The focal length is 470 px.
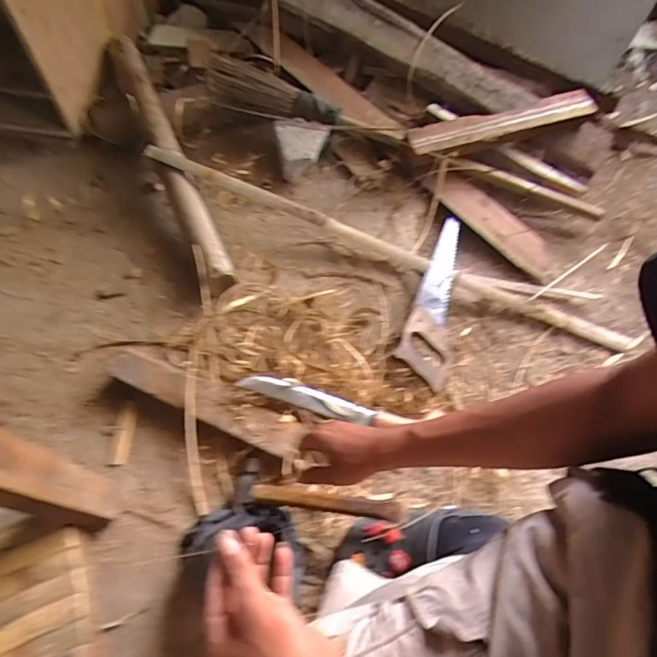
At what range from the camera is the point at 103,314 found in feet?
2.798

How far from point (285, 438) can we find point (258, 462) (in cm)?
5.5

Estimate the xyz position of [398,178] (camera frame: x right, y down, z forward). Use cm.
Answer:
(14.4, -31.1, 97.1)

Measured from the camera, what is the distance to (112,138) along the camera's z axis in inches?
41.03

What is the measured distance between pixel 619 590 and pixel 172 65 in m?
1.277

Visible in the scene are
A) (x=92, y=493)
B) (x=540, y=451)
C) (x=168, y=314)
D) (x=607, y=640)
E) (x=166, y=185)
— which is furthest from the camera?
(x=166, y=185)

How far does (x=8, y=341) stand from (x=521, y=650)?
2.855 feet

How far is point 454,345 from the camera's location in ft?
2.845

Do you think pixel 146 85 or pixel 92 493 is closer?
pixel 92 493

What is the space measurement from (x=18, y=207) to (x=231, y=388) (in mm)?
619

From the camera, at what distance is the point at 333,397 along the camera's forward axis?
0.756 metres

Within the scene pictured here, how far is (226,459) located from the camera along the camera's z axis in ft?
2.337

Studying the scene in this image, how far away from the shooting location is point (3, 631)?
0.546 m

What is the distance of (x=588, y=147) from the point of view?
41.56 inches

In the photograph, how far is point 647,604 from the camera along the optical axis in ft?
1.054

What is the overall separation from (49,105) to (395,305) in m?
0.888

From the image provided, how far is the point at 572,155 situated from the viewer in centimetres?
105.1

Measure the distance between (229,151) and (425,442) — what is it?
31.65 inches

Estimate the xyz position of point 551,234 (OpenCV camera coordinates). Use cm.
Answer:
(48.1, -20.2, 101.5)

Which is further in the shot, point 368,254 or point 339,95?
point 339,95

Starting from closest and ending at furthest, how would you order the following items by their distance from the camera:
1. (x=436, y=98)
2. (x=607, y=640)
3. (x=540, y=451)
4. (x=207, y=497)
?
1. (x=607, y=640)
2. (x=540, y=451)
3. (x=207, y=497)
4. (x=436, y=98)

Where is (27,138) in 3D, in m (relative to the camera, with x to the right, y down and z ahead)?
(-0.685, -0.433, 1.066)

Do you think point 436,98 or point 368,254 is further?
point 436,98
